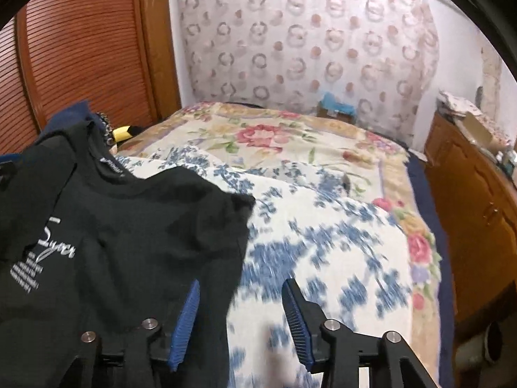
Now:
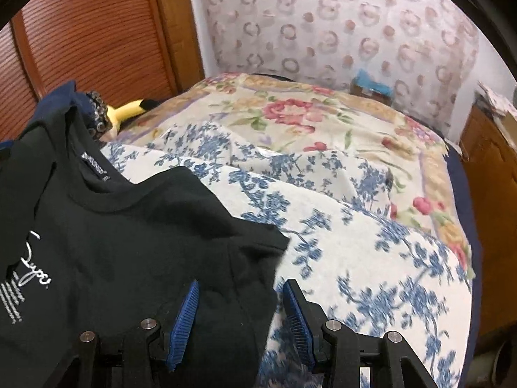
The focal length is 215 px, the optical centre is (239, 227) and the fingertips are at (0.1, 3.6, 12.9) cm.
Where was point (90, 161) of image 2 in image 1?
[108, 163]
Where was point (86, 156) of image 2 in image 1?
[105, 160]
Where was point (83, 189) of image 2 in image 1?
[101, 182]
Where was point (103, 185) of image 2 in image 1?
[119, 179]
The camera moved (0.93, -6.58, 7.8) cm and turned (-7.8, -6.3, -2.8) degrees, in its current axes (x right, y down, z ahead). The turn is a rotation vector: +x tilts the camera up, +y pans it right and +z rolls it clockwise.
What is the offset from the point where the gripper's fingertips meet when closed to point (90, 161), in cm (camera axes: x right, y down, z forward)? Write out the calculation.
Same point in image 1: (108, 163)
Lens distortion: too large to triangulate
Estimated depth ≈ 19.2 cm
Right of the camera ≈ -17.1 cm
Down from the camera ≈ -7.6 cm
Offset = (right, down, depth) − fingertips = (-17.1, -7.6, 19.2) − (0.1, 3.6, 12.9) = (-17.2, -11.2, 6.3) cm
Would closing now pinch that exact spot? no
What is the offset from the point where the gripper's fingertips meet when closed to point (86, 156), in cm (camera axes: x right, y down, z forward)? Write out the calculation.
Same point in image 1: (105, 160)
Lens distortion: too large to triangulate
Estimated depth ≈ 19.4 cm
Right of the camera ≈ -17.9 cm
Down from the camera ≈ -8.3 cm
Offset = (right, down, depth) − fingertips = (-17.9, -8.3, 19.4) − (0.1, 3.6, 12.9) = (-18.0, -11.9, 6.5) cm
Would closing now pinch that exact spot? no
